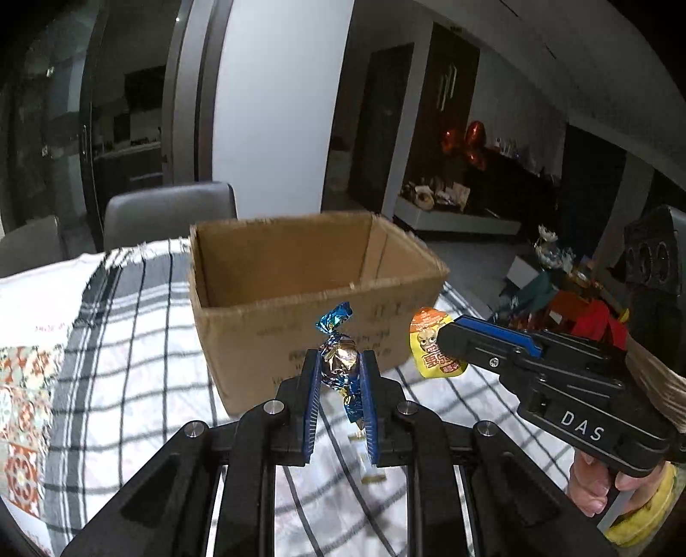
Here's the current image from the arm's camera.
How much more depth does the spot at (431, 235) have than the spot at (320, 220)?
226.3 centimeters
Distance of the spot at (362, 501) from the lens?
18.8 centimeters
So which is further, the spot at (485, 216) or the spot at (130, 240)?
The spot at (485, 216)
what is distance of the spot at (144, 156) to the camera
209.9 centimeters
